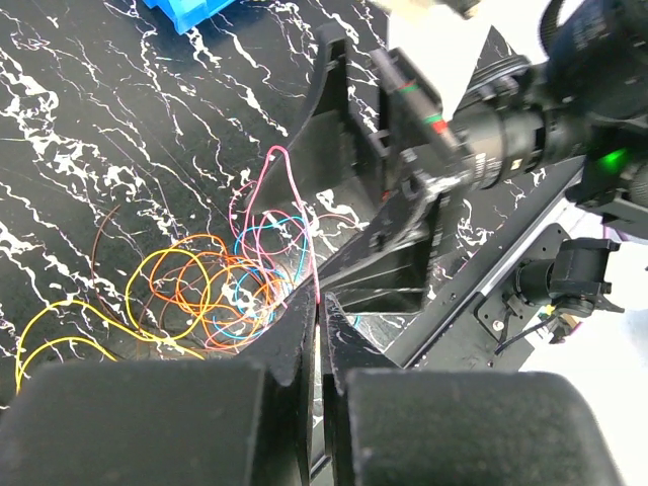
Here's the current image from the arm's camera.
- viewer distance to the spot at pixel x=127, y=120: 18.5 in
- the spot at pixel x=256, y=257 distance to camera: 19.2 in
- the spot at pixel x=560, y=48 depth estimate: 6.8 in
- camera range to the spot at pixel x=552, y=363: 22.3 in
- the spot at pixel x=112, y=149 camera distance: 18.2 in
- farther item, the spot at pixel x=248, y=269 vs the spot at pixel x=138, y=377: the spot at pixel x=248, y=269
